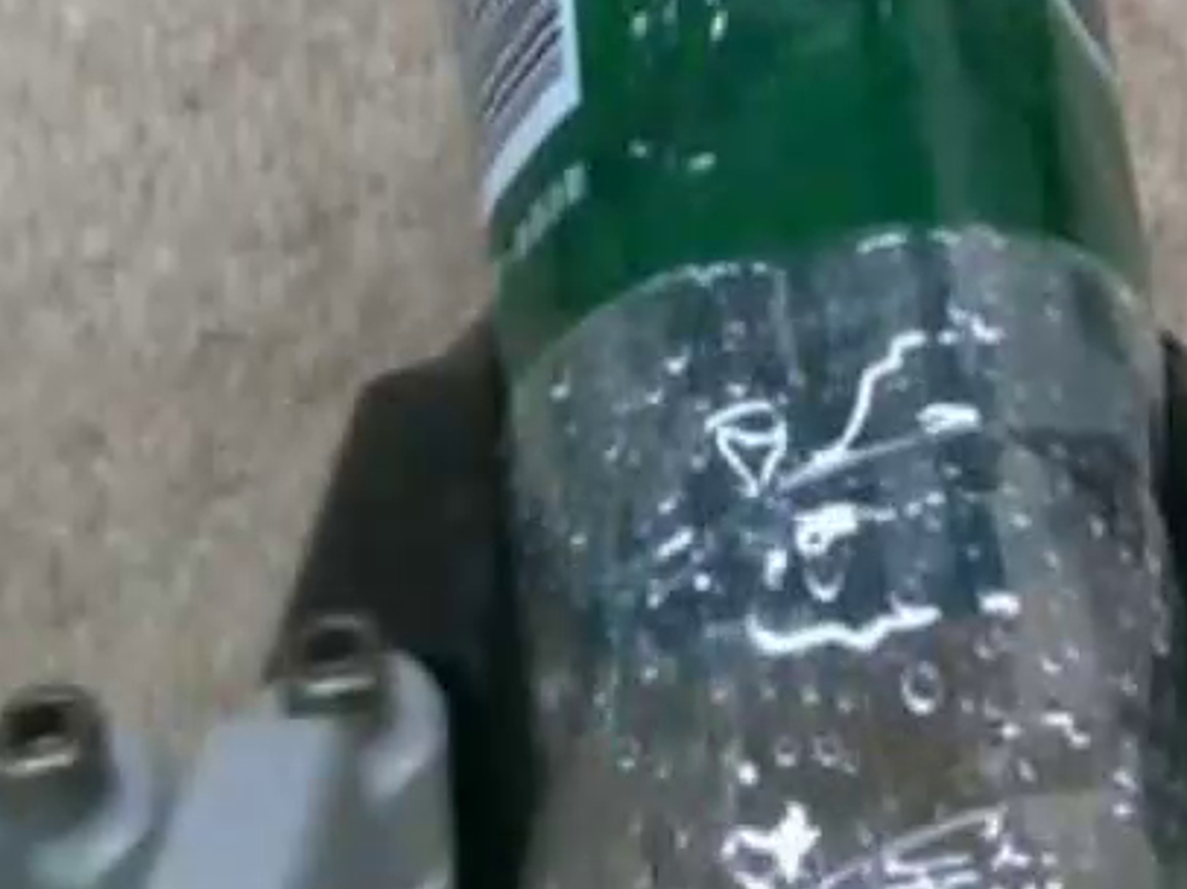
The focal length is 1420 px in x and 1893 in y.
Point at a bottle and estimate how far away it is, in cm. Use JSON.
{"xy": [901, 478], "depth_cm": 9.0}
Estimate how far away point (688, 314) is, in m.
0.094
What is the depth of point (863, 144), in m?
0.094
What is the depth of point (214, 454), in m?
0.140
